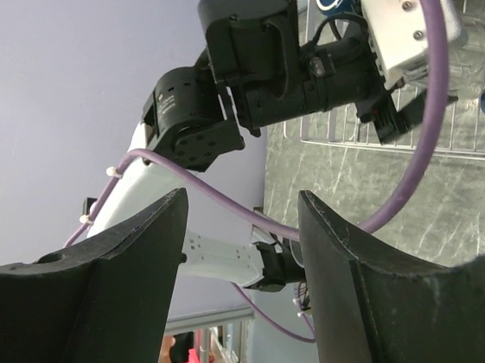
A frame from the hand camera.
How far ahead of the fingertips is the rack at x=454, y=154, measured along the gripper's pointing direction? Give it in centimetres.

18.6 centimetres

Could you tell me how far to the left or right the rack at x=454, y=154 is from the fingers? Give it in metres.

Right: 0.252 metres

